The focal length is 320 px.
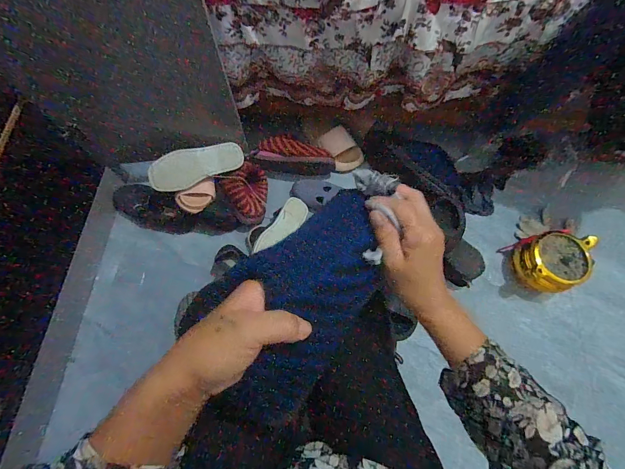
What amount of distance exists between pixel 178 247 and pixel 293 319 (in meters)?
0.684

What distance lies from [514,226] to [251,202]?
2.387 ft

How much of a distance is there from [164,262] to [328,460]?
658 millimetres

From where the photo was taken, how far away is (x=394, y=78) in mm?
692

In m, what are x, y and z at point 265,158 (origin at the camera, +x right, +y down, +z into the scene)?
(-0.125, -0.202, 0.834)

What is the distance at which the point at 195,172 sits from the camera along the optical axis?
2.619ft

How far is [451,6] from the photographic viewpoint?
0.543 m

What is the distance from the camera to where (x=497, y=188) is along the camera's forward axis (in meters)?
0.896

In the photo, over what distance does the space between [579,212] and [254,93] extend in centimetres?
92.8

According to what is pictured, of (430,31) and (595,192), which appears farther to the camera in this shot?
(595,192)

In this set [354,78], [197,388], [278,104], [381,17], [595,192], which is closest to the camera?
[197,388]

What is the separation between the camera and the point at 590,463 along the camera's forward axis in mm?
256

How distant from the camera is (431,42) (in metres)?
0.589

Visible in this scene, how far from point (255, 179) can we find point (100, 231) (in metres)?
0.424

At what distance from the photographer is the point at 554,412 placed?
280 millimetres

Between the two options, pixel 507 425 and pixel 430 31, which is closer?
pixel 507 425

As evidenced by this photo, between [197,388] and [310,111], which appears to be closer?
[197,388]

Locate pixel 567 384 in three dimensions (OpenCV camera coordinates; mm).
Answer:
(602, 355, 744)

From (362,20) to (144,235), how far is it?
71.1 centimetres

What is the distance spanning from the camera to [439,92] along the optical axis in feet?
2.300

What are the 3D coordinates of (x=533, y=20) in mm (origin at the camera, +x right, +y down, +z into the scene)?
(394, -382, 562)

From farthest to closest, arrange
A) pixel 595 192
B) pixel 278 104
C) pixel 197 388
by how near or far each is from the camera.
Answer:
pixel 595 192
pixel 278 104
pixel 197 388

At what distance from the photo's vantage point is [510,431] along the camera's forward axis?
0.279 m
